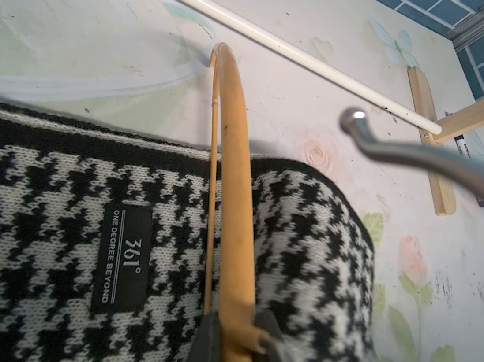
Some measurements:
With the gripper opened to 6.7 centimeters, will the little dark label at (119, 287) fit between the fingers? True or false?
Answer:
true
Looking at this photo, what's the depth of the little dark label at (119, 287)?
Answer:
16.4 centimeters
